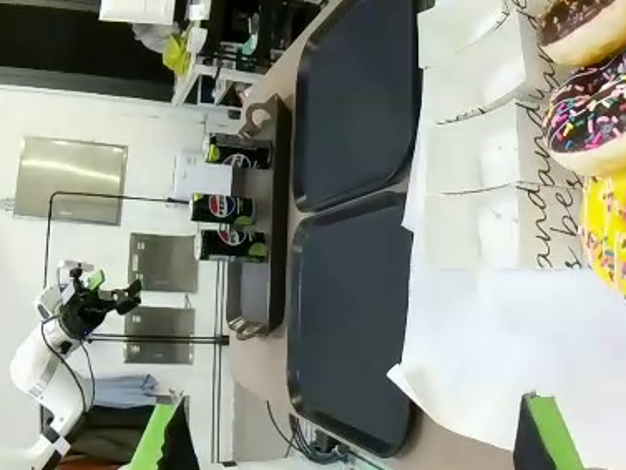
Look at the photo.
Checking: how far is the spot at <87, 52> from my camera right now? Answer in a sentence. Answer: From the lens, the spot at <87, 52> is about 3.55 meters away.
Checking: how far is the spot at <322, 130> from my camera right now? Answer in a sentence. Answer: From the lens, the spot at <322, 130> is about 0.78 meters away.
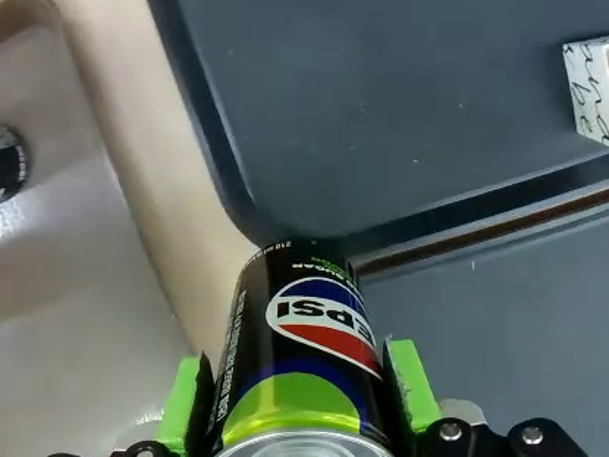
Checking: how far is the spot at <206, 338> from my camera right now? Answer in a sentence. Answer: From the lens, the spot at <206, 338> is about 0.34 meters away.
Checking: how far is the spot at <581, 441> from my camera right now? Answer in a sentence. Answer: From the lens, the spot at <581, 441> is about 0.34 meters away.
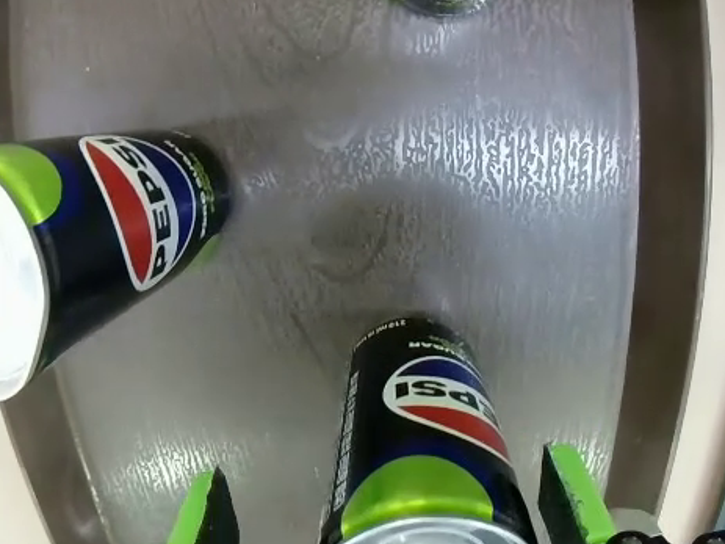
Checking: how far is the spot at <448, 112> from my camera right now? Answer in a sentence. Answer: From the lens, the spot at <448, 112> is about 0.19 meters away.
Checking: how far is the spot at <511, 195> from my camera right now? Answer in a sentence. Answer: From the lens, the spot at <511, 195> is about 0.20 meters away.
